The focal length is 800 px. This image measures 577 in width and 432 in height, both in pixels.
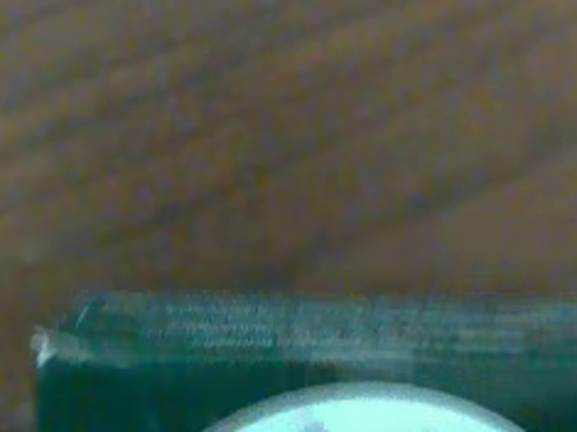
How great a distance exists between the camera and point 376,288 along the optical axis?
0.334ft

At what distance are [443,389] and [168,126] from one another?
45 millimetres

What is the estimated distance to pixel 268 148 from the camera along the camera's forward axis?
0.099 m

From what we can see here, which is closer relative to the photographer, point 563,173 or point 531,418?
point 531,418

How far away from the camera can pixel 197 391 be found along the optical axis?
7.6 cm

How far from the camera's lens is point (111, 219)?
9.8 centimetres

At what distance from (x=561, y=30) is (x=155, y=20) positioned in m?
0.051

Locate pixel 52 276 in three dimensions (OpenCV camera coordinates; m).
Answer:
(-0.029, 0.007, 0.098)

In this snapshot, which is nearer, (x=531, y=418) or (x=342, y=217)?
(x=531, y=418)

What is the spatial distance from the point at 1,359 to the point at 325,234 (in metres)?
0.043

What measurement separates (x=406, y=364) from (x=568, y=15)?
5.2 cm

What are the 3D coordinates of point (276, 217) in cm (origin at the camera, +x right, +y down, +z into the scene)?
(-0.2, 0.0, 10.0)

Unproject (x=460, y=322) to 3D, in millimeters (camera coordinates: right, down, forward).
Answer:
(20, 12, 93)

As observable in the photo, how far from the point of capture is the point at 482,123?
3.98 inches

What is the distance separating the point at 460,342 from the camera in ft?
0.273

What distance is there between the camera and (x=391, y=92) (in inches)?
3.93

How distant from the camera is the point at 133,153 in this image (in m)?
0.098

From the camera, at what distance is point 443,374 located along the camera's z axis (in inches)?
3.09

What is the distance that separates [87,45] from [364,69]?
0.034m

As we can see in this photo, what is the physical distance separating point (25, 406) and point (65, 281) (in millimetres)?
16
